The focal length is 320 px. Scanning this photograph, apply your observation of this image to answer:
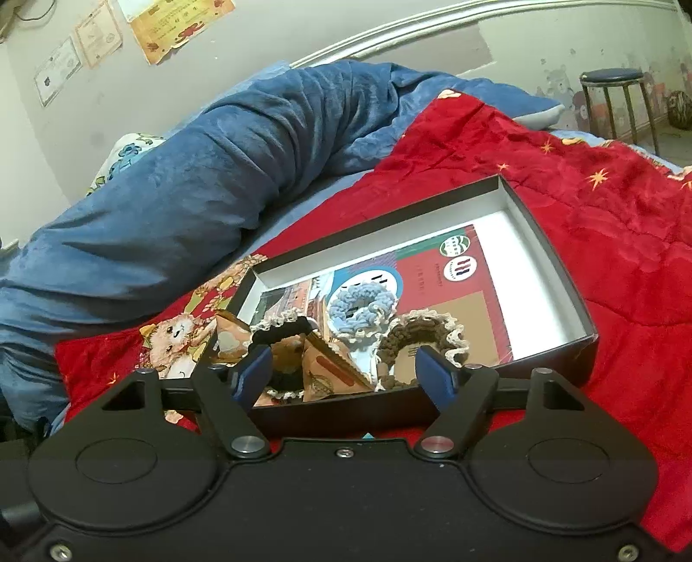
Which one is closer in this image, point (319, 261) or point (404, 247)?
point (404, 247)

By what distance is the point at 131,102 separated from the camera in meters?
0.92

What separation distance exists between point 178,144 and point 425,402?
1.969 ft

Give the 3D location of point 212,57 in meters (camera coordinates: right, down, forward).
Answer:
(-0.471, -0.765, 0.895)

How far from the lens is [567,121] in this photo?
107.2 centimetres

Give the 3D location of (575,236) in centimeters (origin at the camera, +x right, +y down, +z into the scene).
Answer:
(19.8, -3.0, 22.4)

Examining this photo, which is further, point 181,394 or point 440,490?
point 181,394

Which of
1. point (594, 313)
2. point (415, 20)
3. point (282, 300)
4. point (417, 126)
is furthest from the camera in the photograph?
point (415, 20)

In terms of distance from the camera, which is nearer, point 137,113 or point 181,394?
point 181,394

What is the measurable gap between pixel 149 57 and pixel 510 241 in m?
1.31

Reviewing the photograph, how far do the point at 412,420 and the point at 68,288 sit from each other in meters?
0.63

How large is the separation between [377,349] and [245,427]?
178mm

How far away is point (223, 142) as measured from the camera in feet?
1.78

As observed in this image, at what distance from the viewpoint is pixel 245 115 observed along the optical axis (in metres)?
0.56

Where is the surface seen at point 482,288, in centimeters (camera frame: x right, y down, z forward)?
(10.9, 1.3, 24.0)

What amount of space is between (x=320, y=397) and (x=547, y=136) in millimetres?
430

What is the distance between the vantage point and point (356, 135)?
0.70m

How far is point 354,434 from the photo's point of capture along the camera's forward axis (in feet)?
0.65

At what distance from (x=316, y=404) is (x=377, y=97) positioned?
712 millimetres

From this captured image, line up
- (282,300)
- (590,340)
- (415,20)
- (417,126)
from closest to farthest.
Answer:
(590,340) → (282,300) → (417,126) → (415,20)

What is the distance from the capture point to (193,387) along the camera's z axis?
3.22 inches

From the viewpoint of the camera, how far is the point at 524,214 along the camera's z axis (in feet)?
0.78

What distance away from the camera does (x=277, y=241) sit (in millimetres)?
554
